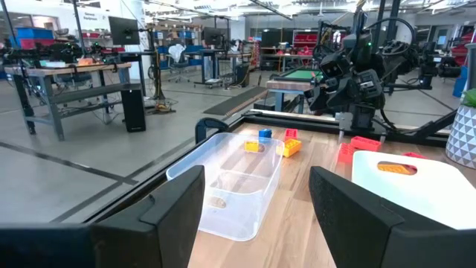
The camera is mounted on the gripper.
Compute the distance along the gripper's forward axis from the finger tips to the yellow block at 251,145. Measure in cm. No need to be exact.
35 cm
